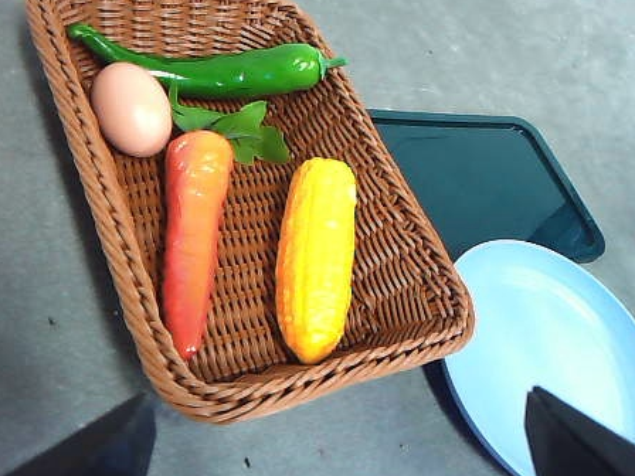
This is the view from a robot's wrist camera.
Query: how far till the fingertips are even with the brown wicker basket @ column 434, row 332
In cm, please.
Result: 21.9
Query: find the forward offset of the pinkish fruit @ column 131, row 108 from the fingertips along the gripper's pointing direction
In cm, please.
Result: 27.3
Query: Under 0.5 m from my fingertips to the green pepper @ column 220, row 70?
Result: Yes.
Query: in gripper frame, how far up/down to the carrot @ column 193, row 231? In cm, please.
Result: down: 4.1
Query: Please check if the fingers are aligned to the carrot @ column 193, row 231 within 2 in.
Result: No.
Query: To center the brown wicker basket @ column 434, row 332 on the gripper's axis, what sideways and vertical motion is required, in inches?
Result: right: 2.0, down: 3.9
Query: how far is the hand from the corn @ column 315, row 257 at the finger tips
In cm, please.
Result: 24.2
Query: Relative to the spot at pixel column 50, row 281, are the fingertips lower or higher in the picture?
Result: Lower.
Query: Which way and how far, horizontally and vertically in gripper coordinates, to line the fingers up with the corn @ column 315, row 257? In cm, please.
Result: left: 1.6, down: 5.8
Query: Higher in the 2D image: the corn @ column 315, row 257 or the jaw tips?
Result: The corn @ column 315, row 257.
